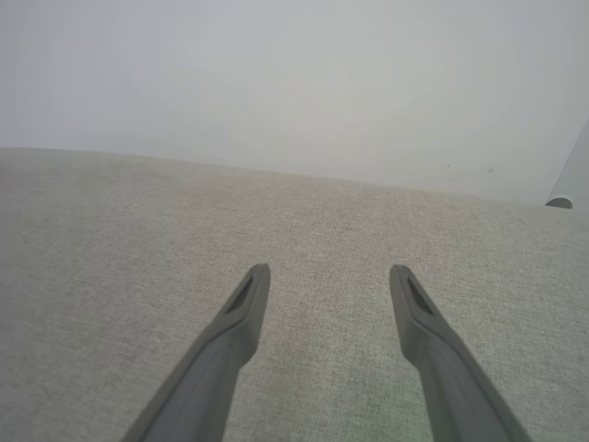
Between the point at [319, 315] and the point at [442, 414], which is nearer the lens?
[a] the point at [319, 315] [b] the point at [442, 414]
b
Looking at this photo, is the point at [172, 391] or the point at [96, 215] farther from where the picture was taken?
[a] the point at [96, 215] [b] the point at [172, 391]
a
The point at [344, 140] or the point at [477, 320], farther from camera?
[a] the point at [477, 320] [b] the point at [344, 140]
b
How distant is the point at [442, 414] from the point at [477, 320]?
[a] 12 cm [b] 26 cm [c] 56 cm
a
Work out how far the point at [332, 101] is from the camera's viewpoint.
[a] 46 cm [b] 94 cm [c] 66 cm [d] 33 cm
a
